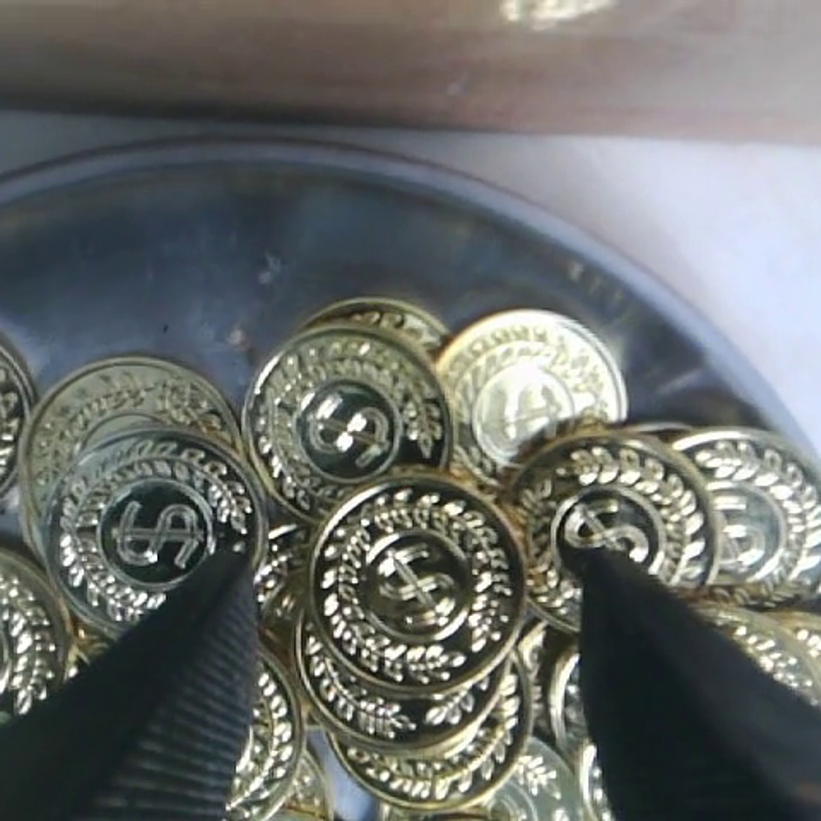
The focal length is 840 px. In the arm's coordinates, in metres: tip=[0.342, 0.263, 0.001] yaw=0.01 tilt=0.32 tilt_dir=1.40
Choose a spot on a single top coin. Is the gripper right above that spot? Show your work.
Single top coin: pixel (418, 582)
Going straight down, the gripper lands at: (423, 603)
Error right in the image ≈ -0.001 m
Error up in the image ≈ 0.003 m
Image right, in the arm's axes = (cos(yaw), sin(yaw)) = (cos(0.01), sin(0.01)) = (1.000, 0.010)
Image up, in the arm's axes = (-sin(yaw), cos(yaw)) = (-0.010, 1.000)
Move = error right × image right + error up × image up = -0.001 × (1.000, 0.010) + 0.003 × (-0.010, 1.000) = (-0.001, 0.003) m
Goal = tip + move = (0.342, 0.263) + (-0.001, 0.003) = (0.341, 0.266) m
Distance to move = √((-0.001)² + 0.003²) = 0.003 m
Lined up (within 0.02 m)? 0.003 < 0.02, so yes
